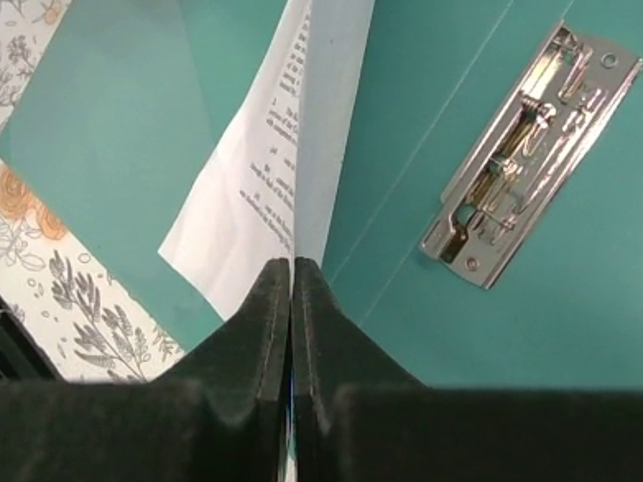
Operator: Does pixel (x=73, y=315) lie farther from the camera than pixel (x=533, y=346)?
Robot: yes
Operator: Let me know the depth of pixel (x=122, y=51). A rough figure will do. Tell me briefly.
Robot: Estimated at 13 inches.
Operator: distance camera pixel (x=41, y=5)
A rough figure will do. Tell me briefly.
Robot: The camera is 15 inches from pixel (x=41, y=5).
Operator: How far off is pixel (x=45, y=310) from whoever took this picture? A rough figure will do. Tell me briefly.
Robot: About 14 inches from the camera.
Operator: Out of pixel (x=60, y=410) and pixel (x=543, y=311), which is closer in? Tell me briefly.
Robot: That would be pixel (x=60, y=410).
